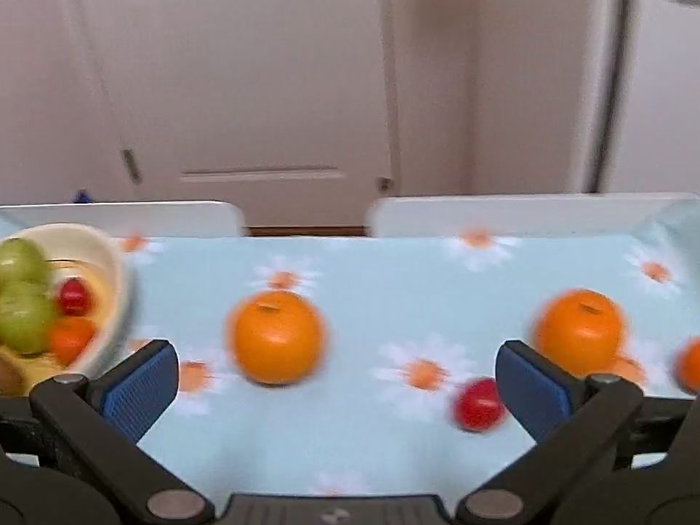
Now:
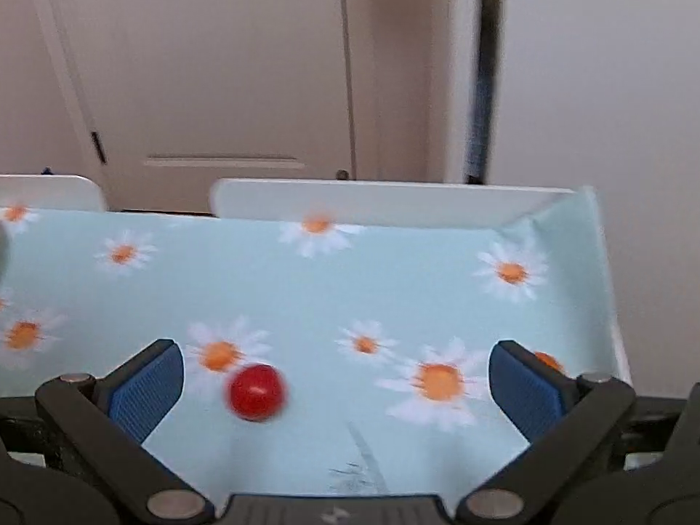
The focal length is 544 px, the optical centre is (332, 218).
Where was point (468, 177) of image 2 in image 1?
[589, 186]
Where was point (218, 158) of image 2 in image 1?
[256, 172]
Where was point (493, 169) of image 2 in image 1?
[614, 175]
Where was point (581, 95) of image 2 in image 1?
[687, 109]
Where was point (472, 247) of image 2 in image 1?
[617, 251]
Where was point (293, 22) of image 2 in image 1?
[334, 33]
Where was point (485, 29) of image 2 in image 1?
[614, 51]
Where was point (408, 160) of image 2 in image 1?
[447, 165]
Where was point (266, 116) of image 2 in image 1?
[306, 128]
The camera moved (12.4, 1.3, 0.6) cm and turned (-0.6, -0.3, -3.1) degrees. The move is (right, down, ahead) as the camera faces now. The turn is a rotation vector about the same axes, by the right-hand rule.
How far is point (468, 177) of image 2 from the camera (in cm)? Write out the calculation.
Same point in image 1: (589, 186)
Lens distortion: too large to triangulate
Depth by eye ≈ 45.8 cm
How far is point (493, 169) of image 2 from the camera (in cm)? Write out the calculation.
Same point in image 1: (614, 175)
Lens distortion: too large to triangulate
Depth by eye ≈ 44.4 cm
